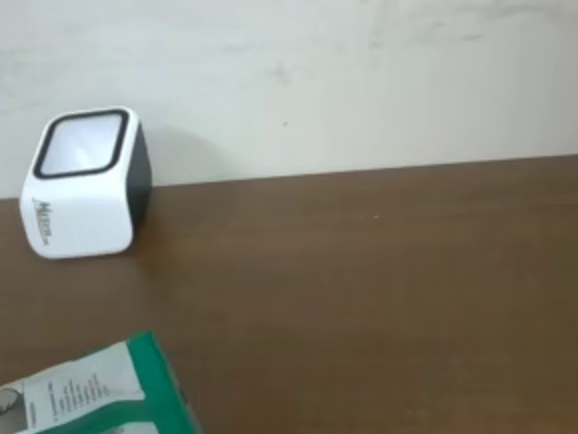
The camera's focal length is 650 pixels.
Checking: how far is the surface at 197,323 from my camera right now?
approximately 43.3 cm
Determine whether the surface at 7,89 is located at a distance greater than 100 cm from the camera.
no
Assess if the surface at 209,427 is at a larger distance from the camera than the surface at 273,337.
no
What's the distance to the surface at 395,105 from the camera position?
approximately 59.3 cm
